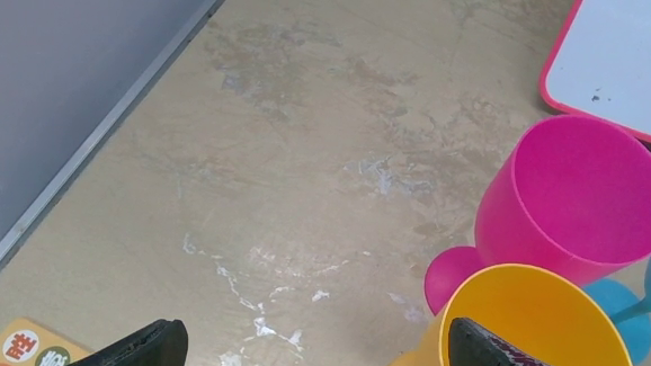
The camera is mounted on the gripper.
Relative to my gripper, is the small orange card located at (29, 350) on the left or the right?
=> Left.
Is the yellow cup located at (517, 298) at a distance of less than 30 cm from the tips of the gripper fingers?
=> Yes.
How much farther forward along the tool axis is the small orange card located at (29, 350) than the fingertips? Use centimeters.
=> About 8.5 cm.
